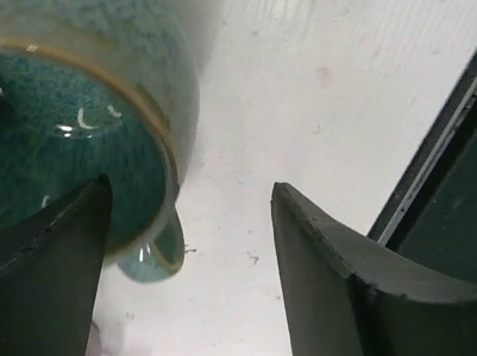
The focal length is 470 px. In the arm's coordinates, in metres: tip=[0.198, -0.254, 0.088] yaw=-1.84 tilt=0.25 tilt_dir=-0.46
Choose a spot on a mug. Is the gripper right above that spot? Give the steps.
Mug: pixel (33, 72)
Going straight down, the gripper lands at: (188, 190)
Offset right in the image ≈ -0.067 m
Offset up in the image ≈ 0.004 m
Image right, in the arm's axes = (cos(yaw), sin(yaw)) = (cos(-1.84), sin(-1.84)) = (-0.266, -0.964)
Image up, in the arm's axes = (-sin(yaw), cos(yaw)) = (0.964, -0.266)
Move = offset right × image right + offset up × image up = -0.067 × (-0.266, -0.964) + 0.004 × (0.964, -0.266) = (0.022, 0.064) m
New position = tip + move = (0.198, -0.254) + (0.022, 0.064) = (0.220, -0.190) m
Distance to move = √(0.022² + 0.064²) = 0.068 m
Lined up (within 0.02 m)? 0.068 ≥ 0.02, so no
